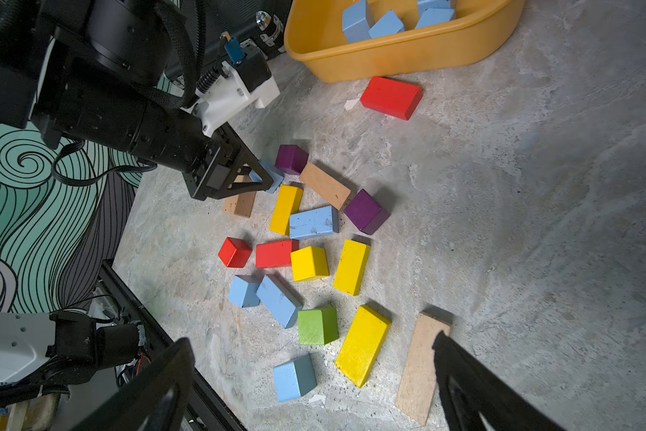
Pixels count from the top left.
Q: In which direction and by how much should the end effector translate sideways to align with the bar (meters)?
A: Right: 0.005 m
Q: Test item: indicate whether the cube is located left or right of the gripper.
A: Left
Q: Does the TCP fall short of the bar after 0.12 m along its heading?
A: Yes
